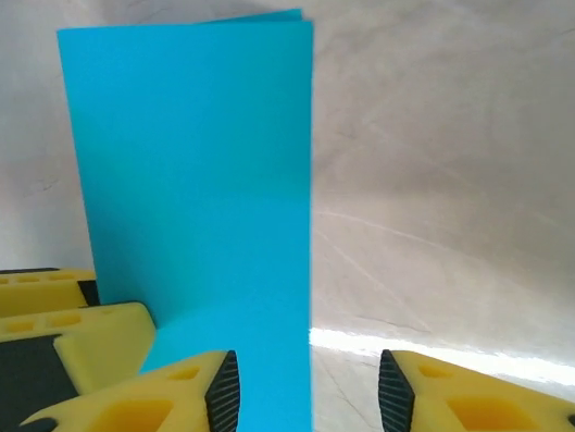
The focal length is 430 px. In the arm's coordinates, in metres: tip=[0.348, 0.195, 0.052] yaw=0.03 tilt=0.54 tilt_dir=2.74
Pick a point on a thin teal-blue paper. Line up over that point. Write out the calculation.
Thin teal-blue paper: at (191, 115)
Spot straight below the gripper: (375, 296)
Error right in the image ≈ -0.059 m
Error up in the image ≈ 0.054 m
Image right, in the arm's axes = (cos(yaw), sin(yaw)) = (cos(0.03), sin(0.03)) = (1.000, 0.030)
Image up, in the arm's axes = (-sin(yaw), cos(yaw)) = (-0.030, 1.000)
Move = error right · image right + error up · image up = -0.059 · (1.000, 0.030) + 0.054 · (-0.030, 1.000) = (-0.061, 0.052) m
Target = tip + move = (0.348, 0.195) + (-0.061, 0.052) = (0.287, 0.247) m
Distance to move = √((-0.061)² + 0.052²) = 0.080 m
Lined up before the move (within 0.02 m)? 0.080 ≥ 0.02, so no
